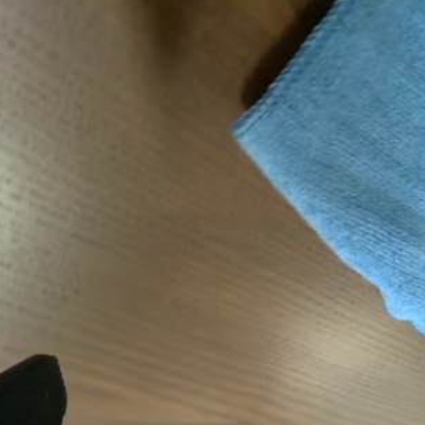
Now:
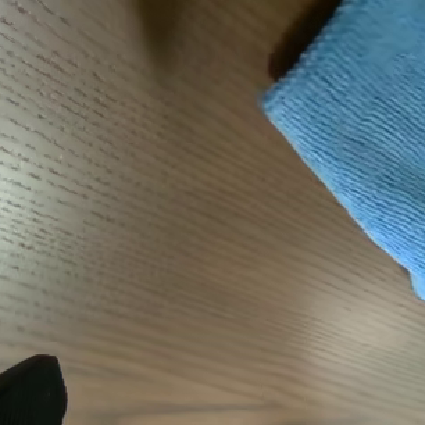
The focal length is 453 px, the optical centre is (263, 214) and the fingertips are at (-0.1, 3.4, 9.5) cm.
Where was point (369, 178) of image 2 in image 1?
[337, 199]
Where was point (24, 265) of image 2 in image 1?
[1, 284]
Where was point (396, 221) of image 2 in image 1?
[365, 241]
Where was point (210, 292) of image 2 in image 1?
[185, 312]
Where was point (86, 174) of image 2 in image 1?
[67, 196]
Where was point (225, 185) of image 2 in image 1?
[201, 209]
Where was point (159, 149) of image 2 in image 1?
[137, 174]
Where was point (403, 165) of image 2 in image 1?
[370, 188]
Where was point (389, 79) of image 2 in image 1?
[354, 108]
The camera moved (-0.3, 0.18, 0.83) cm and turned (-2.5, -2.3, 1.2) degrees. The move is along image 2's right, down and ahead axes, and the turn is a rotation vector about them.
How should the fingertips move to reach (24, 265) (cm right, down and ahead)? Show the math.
Match in image 1: (1, 284)
Lens distortion: small
Without the rotation = (1, 284) rotated by (2.5, 2.3, -1.2) degrees = (27, 268)
Disparity in x = 27 - 24 = 3 px, too small to triangulate
Depth ≈ 16.2 cm
Right of the camera ≈ -8.7 cm
Down from the camera ≈ 1.8 cm
Offset = (right, down, depth) - fingertips = (-8.7, 1.8, 16.2) - (-0.1, 3.4, 9.5) = (-8.6, -1.6, 6.7) cm
Between the fingers? no
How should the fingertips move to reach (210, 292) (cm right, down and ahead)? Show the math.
Match in image 1: (185, 312)
Lens distortion: small
Without the rotation = (185, 312) rotated by (2.5, 2.3, -1.2) degrees = (206, 292)
Disparity in x = 206 - 210 = -4 px, too small to triangulate
Depth ≈ 19.6 cm
Right of the camera = (x - centre x) * depth / focal length = (210 - 263) * 19.6 / 453 = -2.3 cm
Down from the camera = (y - centre y) * depth / focal length = (292 - 214) * 19.6 / 453 = 3.4 cm
Offset = (right, down, depth) - fingertips = (-2.3, 3.4, 19.6) - (-0.1, 3.4, 9.5) = (-2.2, 0.0, 10.1) cm
Between the fingers? no
